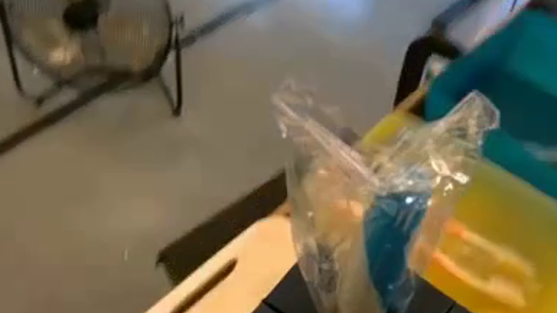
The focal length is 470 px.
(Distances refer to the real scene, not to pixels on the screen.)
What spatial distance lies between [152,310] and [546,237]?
0.292 metres

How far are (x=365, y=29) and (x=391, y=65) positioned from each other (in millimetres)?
256

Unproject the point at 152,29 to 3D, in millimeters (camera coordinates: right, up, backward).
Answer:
(-399, 400, -1520)

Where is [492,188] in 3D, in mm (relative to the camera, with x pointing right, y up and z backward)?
(171, -25, -364)

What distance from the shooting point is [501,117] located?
480mm

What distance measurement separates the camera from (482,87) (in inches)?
20.04

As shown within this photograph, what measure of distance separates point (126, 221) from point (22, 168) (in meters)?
0.427

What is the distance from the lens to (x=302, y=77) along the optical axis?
1818 mm

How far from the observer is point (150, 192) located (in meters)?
1.456

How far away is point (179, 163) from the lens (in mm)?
1531

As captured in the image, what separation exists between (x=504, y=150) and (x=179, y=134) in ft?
4.425

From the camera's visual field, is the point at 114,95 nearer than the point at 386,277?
No

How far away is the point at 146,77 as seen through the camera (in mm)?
1619

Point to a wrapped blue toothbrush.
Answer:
[383, 240]

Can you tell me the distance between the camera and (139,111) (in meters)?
1.689

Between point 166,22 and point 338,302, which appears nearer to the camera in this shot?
point 338,302

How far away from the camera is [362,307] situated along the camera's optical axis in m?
0.072
